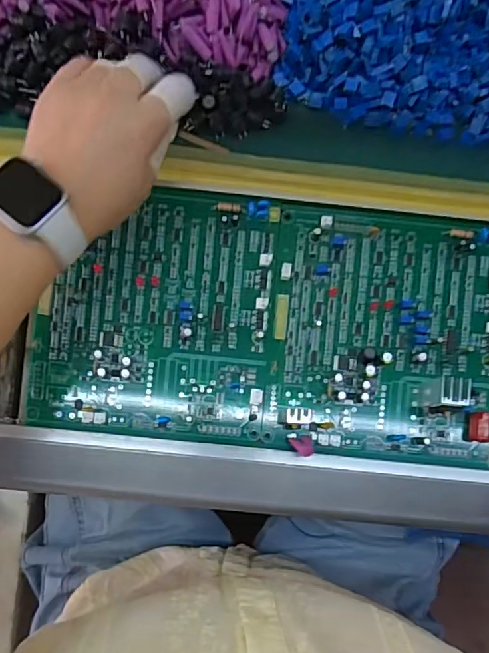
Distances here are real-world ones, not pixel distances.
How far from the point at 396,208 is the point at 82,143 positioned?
9.43 inches

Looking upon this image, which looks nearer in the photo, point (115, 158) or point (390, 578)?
point (115, 158)

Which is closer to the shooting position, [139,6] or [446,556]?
[139,6]

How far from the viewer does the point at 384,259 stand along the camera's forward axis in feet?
1.416

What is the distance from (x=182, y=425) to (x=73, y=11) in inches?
12.15

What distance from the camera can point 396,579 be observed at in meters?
0.493

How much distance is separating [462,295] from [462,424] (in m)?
0.101

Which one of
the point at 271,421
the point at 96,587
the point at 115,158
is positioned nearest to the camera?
the point at 115,158

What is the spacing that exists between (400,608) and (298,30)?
509mm

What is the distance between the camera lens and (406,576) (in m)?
0.491

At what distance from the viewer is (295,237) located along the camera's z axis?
1.417ft

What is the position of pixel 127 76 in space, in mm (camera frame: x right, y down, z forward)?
(-68, -138, 337)

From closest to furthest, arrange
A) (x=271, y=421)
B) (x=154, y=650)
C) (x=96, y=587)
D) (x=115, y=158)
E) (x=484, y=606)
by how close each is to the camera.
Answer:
(x=154, y=650) < (x=115, y=158) < (x=271, y=421) < (x=96, y=587) < (x=484, y=606)

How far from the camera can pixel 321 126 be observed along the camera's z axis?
44.0 cm

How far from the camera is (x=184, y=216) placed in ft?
1.405

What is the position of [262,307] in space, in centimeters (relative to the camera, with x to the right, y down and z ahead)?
(1.3, -1.0, 41.8)

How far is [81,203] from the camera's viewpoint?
0.324m

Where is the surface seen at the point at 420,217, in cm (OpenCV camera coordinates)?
(13.6, -7.8, 44.0)

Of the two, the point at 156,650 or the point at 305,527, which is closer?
the point at 156,650

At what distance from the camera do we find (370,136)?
1.452 ft

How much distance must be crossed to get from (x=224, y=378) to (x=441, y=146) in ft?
0.792

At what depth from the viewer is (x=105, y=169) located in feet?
1.073

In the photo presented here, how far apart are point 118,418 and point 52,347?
74mm
